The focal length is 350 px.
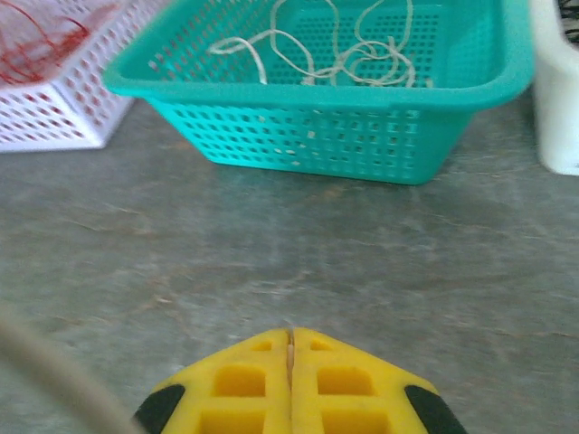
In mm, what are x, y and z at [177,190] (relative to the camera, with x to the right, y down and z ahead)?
(-102, -21, 311)

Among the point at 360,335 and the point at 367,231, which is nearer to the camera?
the point at 360,335

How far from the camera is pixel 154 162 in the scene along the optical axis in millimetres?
340

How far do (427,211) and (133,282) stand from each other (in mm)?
221

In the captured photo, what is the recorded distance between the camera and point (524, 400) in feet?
0.582

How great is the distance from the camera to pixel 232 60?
1.152ft

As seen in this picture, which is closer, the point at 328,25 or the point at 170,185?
the point at 170,185

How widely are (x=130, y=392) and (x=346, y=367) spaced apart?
7.74 inches

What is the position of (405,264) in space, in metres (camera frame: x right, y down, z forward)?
(0.074, 0.033, 0.232)

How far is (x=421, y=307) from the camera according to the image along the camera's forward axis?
21.3 cm

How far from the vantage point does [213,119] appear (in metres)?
0.246

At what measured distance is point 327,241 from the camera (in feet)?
0.829

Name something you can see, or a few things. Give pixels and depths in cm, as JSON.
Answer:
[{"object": "teal basket", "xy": [317, 93], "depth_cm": 18.3}]

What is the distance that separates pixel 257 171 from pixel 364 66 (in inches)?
6.60

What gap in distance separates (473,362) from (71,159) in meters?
0.399

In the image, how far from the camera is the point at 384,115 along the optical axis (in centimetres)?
19.6

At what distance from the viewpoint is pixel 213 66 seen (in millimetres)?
329

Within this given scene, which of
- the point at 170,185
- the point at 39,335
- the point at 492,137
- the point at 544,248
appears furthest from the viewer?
the point at 170,185
